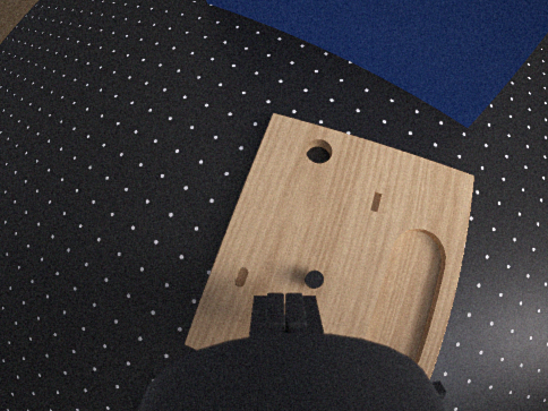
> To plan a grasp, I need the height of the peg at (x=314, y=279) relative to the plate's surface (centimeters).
~1.1 cm
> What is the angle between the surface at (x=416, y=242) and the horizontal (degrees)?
~0°
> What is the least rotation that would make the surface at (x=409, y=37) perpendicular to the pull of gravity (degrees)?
~90°
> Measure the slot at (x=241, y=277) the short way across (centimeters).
~0.6 cm
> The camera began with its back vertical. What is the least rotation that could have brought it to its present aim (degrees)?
~74°
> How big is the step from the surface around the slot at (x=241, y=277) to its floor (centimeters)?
~0.4 cm
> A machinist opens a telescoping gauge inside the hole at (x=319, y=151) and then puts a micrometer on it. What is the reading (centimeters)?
~1.6 cm
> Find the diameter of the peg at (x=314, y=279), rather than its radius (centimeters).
~0.9 cm
